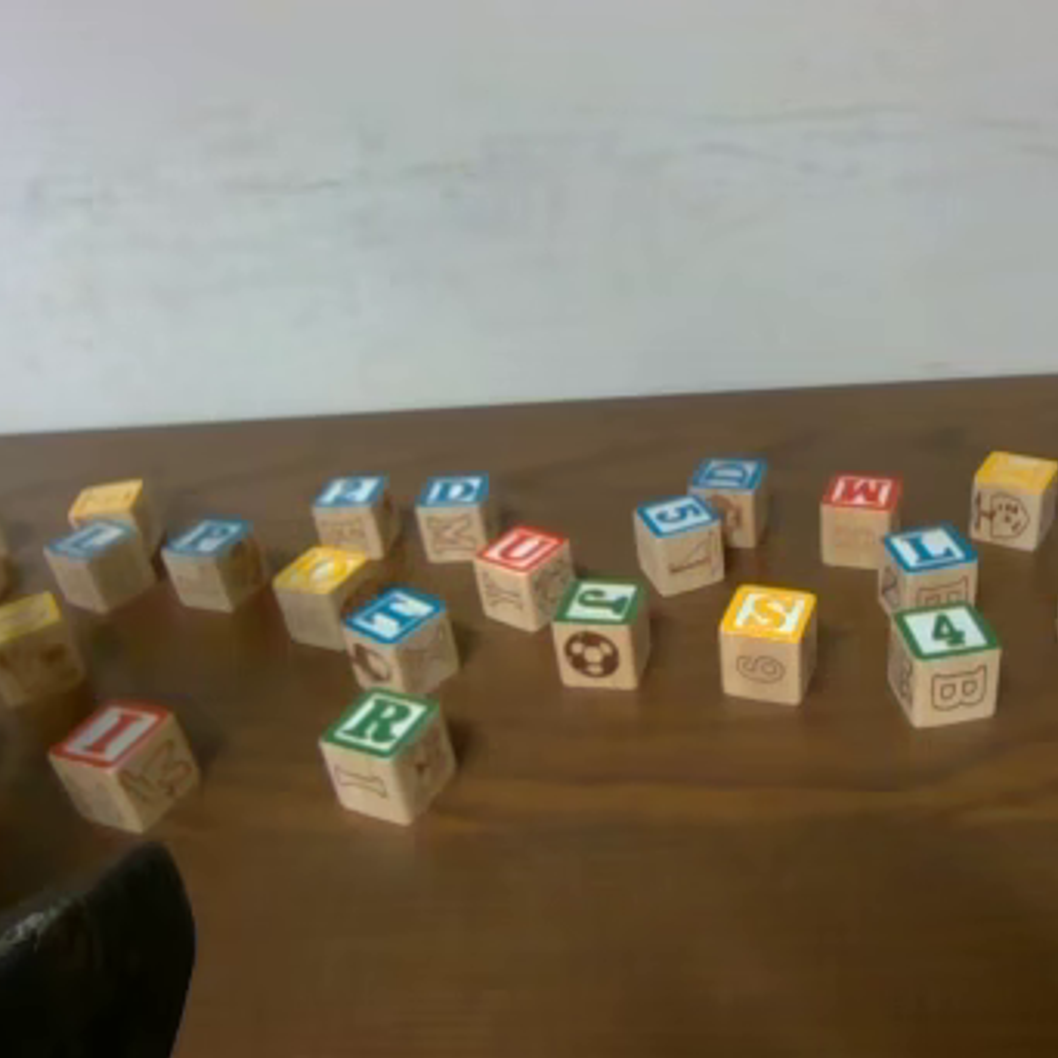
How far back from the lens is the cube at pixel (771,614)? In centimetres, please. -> 36.3 centimetres
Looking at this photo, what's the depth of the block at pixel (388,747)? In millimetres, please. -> 319 millimetres
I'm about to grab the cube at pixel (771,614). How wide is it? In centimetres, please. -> 3.4 centimetres
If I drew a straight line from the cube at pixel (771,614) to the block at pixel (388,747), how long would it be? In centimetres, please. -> 13.9 centimetres
